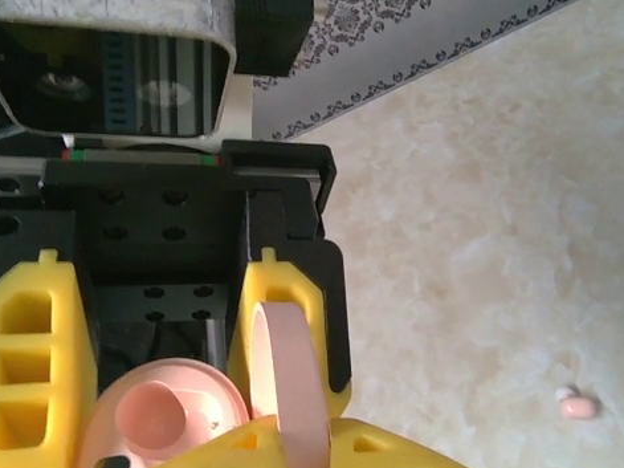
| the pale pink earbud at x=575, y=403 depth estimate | 352 millimetres. |
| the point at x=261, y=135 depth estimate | 719 millimetres. |
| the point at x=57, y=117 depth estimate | 107 millimetres. |
